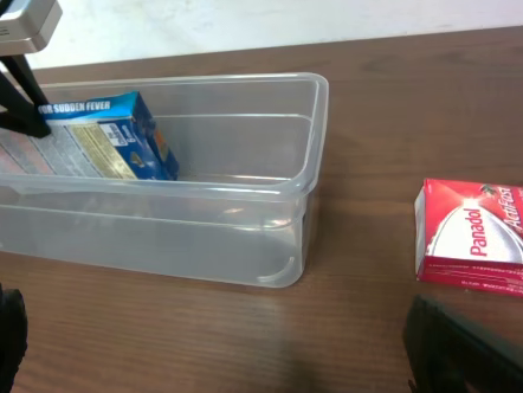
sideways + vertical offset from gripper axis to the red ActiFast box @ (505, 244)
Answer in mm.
166 to the right, 51 down
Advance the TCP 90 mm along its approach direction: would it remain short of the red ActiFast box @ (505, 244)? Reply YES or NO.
YES
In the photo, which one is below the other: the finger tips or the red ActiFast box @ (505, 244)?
the finger tips
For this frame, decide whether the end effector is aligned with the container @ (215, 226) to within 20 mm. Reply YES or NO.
NO
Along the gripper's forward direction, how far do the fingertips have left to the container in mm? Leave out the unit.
111
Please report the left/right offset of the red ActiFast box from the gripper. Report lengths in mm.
166 to the right
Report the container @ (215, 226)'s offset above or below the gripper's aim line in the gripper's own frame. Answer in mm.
39 down
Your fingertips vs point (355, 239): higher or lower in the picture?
lower
